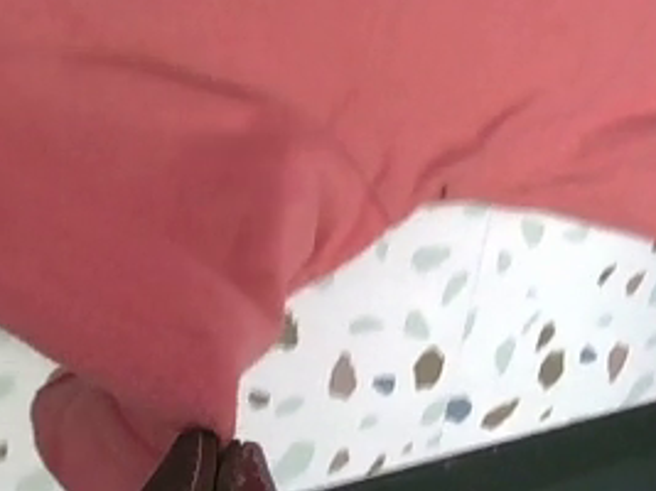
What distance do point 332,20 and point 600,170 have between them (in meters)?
0.140

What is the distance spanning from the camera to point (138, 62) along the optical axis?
0.265 meters

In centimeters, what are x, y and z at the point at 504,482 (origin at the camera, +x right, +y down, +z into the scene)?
(8.2, 11.0, 44.5)

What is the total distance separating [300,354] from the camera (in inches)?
13.79

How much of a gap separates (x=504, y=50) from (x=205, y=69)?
0.355 ft

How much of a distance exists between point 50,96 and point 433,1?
0.406 feet

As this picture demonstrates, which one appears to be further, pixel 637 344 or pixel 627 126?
pixel 637 344

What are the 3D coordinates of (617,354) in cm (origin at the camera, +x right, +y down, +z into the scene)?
(13.3, 5.1, 44.7)

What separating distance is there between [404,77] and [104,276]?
0.376ft

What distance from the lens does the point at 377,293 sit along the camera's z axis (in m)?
0.355

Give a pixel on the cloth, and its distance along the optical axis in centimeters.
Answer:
(281, 15), 28.1 centimeters

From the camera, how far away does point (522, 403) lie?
0.429 metres

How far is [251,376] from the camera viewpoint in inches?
13.52

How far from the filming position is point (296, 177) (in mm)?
300

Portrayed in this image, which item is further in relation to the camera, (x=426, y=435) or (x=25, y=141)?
(x=426, y=435)

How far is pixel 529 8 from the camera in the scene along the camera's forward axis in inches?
12.82

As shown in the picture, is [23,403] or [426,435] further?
[426,435]

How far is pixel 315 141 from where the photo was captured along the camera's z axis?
30.3cm
